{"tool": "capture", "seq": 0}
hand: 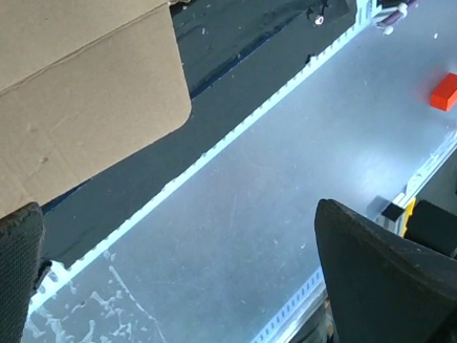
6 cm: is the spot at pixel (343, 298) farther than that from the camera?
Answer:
yes
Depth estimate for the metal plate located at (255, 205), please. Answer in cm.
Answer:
45.2 cm
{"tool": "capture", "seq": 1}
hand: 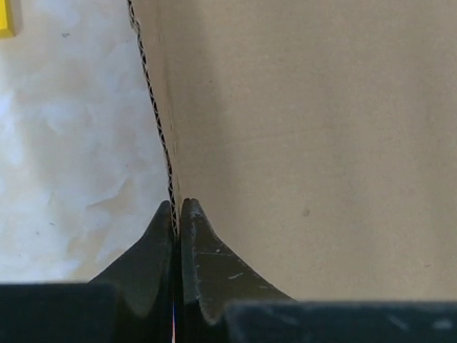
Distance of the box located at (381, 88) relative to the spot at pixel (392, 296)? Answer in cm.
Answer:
9.6 cm
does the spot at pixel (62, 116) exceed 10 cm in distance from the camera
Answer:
yes
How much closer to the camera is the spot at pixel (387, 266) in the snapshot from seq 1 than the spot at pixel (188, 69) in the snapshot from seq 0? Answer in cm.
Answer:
8.9 cm
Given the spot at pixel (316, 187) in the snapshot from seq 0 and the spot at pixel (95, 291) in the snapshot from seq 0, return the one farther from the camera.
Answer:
the spot at pixel (316, 187) in the snapshot from seq 0
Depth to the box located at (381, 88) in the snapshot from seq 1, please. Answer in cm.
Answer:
21.3 cm
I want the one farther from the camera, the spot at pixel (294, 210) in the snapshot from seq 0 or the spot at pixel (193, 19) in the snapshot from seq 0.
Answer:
the spot at pixel (294, 210) in the snapshot from seq 0
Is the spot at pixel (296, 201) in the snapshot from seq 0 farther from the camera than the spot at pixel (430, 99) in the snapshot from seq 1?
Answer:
yes
